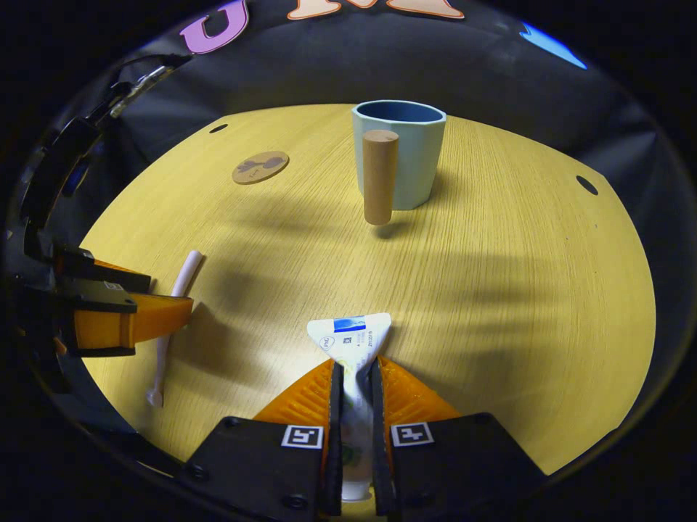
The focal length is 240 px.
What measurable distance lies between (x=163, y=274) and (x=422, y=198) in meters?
0.290

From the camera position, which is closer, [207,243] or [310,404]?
[310,404]

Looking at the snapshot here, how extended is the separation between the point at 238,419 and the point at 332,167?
11.22 inches

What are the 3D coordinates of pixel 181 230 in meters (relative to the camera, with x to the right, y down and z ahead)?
(-0.209, -0.045, 0.235)

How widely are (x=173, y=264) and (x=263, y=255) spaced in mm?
120

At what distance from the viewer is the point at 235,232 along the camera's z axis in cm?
21.9

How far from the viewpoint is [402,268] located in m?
0.179

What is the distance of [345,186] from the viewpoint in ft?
0.792

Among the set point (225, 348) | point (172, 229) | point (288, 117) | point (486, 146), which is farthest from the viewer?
point (288, 117)

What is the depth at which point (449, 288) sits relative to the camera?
16.5 centimetres

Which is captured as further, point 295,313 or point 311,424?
point 295,313

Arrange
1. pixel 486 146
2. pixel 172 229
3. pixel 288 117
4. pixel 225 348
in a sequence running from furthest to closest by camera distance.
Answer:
pixel 288 117 → pixel 486 146 → pixel 172 229 → pixel 225 348

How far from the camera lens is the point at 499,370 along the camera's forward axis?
12.3cm

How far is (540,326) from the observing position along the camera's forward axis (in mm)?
134

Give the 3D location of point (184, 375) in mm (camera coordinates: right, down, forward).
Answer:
(-141, 109, 139)

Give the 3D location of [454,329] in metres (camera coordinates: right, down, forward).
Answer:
(0.075, 0.055, 0.146)

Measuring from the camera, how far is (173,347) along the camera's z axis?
15.3cm

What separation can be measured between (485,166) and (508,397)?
305 millimetres

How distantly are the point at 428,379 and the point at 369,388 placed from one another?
4.8cm

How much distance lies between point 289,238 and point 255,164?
175 mm

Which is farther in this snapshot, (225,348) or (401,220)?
(401,220)

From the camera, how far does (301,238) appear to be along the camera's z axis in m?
0.206

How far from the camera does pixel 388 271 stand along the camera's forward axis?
7.03 inches
